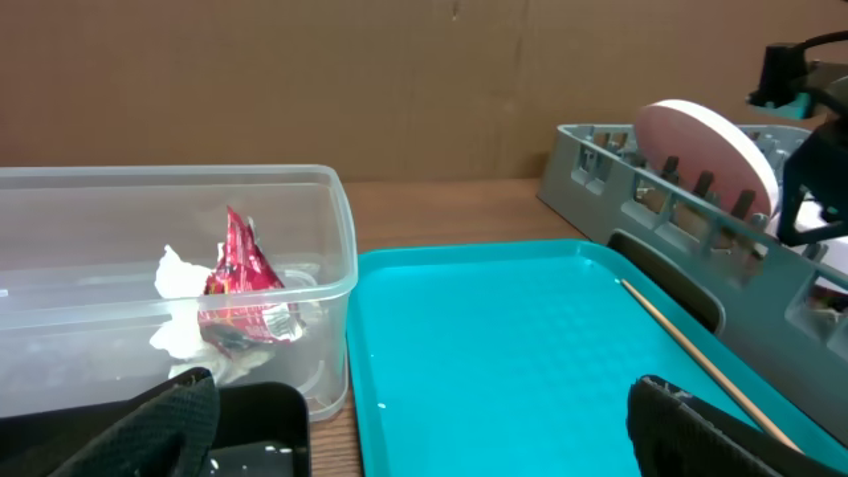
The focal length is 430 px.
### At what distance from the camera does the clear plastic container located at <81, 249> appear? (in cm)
35

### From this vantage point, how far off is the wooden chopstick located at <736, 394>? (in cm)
32

